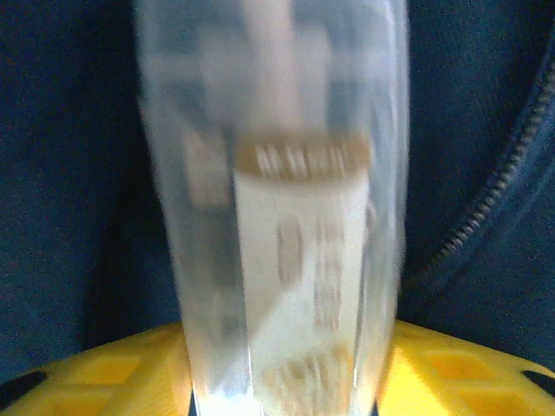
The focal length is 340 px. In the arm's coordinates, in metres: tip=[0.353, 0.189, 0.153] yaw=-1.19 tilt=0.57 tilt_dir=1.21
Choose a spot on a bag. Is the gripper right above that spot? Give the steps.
Bag: at (299, 289)
Going straight down, the gripper lands at: (282, 336)
Offset right in the picture ≈ 0.011 m
Offset up in the picture ≈ 0.018 m
Picture right, in the arm's axes = (cos(yaw), sin(yaw)) = (cos(-1.19), sin(-1.19)) = (0.372, -0.928)
Picture up, in the arm's axes = (-sin(yaw), cos(yaw)) = (0.928, 0.372)
Move = offset right × picture right + offset up × picture up = 0.011 × (0.372, -0.928) + 0.018 × (0.928, 0.372) = (0.021, -0.004) m
Target = tip + move = (0.353, 0.189) + (0.021, -0.004) = (0.374, 0.185) m
Distance to move = √(0.021² + (-0.004)²) = 0.021 m
Lined up (within 0.02 m)? 0.021 ≥ 0.02, so no
